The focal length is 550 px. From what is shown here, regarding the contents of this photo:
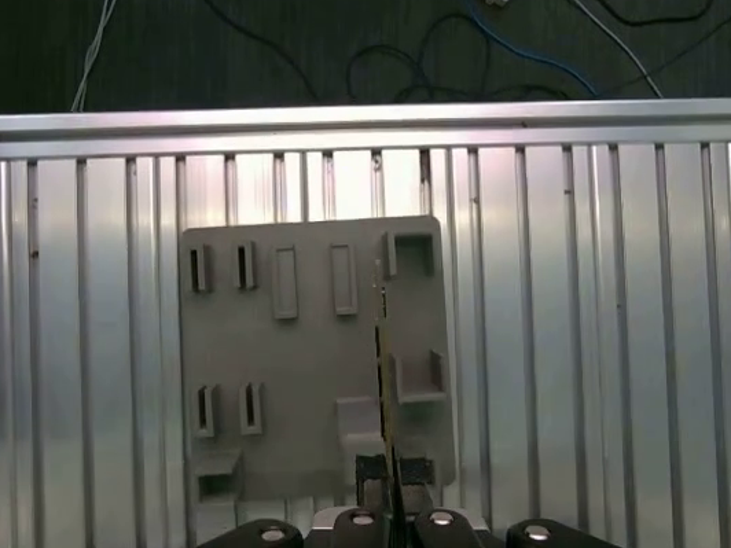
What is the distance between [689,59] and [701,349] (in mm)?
1197

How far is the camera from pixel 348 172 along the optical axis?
0.444 metres

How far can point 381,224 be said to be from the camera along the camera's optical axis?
436mm

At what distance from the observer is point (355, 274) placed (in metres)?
0.424

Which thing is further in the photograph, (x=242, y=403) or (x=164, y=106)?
(x=164, y=106)

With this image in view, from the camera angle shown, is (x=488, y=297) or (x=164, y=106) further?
(x=164, y=106)

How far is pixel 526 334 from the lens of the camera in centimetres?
45.0

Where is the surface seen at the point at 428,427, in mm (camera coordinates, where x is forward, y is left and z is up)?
(432, -49, -122)

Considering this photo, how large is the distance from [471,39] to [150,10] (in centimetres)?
77.2

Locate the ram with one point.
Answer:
(385, 377)

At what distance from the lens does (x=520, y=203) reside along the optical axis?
45.3 cm

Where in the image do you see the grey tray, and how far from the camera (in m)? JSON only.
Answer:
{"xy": [289, 361], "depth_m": 0.428}

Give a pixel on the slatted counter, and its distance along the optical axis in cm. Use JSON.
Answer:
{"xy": [605, 348], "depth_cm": 44.9}

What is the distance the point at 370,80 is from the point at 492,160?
3.045 ft

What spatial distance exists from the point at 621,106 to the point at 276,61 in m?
1.001

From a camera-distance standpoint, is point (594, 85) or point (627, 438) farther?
point (594, 85)

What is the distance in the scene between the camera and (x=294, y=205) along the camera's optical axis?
0.440 metres

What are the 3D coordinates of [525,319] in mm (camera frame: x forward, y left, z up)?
(450, -132, -37)

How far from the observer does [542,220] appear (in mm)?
450

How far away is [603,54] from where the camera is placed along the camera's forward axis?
1334mm
